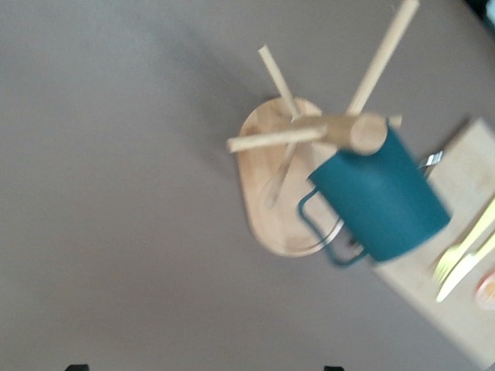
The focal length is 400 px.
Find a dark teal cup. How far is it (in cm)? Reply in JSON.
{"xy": [384, 200], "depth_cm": 29.4}
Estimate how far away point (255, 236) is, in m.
0.563
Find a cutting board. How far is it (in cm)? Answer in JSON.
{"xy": [477, 165], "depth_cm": 54.4}
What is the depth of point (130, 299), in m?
0.577
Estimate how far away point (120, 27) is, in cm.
47.3
